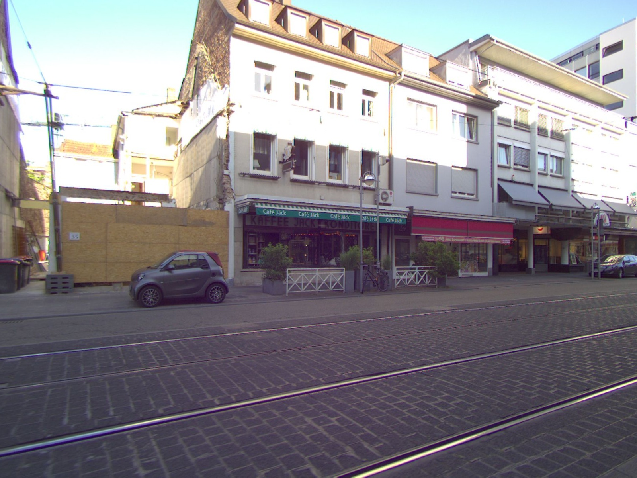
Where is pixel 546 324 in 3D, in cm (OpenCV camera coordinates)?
(429, 155, 748)

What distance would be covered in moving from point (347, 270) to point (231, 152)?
6.83m

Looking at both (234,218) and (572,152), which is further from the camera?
(572,152)

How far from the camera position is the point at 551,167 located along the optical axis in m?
30.4

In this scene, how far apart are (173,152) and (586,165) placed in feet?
108

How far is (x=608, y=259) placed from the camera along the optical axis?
85.8 ft

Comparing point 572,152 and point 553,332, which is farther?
point 572,152

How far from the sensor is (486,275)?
23.3 metres

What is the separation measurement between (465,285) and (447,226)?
15.3 ft

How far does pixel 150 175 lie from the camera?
26269 millimetres

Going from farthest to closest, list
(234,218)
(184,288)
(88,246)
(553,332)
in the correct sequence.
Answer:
(234,218) > (88,246) > (184,288) > (553,332)

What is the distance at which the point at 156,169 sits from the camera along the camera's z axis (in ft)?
86.5

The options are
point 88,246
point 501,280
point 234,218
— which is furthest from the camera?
point 501,280

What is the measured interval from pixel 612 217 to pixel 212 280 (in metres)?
37.4

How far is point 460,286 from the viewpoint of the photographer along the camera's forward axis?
1685cm

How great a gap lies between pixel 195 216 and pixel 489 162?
63.2 feet

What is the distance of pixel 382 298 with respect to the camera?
41.5 ft

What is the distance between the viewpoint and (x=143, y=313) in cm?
953

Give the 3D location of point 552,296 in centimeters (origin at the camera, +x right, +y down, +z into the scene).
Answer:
(721, 171, 1224)

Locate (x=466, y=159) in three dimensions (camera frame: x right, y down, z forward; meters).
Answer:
(9.09, -4.71, 24.31)

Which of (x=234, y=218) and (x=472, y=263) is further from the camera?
(x=472, y=263)

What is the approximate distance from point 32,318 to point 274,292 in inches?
276

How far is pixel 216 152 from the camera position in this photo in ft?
54.6
